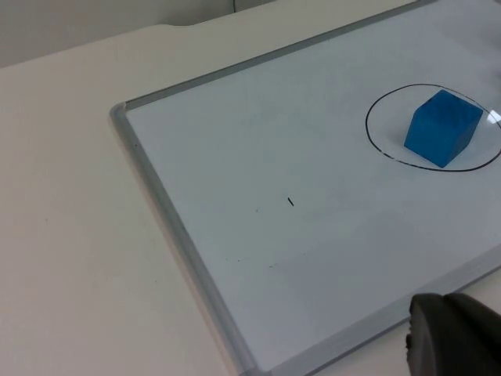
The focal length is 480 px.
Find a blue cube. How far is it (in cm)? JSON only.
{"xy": [444, 123], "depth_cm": 47.7}
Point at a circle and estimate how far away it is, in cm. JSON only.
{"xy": [390, 113], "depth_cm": 56.5}
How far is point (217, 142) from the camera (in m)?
0.549
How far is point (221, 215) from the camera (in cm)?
48.2
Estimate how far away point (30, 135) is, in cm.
57.2
